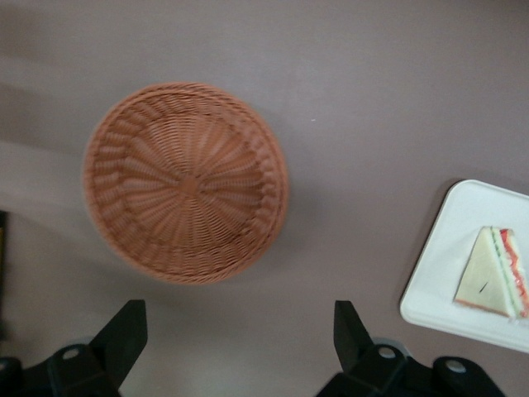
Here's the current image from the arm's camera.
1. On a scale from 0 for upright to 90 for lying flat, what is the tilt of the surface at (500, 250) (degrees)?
40°
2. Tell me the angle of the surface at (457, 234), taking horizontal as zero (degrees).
1°
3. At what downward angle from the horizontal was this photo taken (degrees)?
77°
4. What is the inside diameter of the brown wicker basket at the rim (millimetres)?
274 mm
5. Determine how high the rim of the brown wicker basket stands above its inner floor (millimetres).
42 mm
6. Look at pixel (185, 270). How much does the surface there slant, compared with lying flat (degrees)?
57°
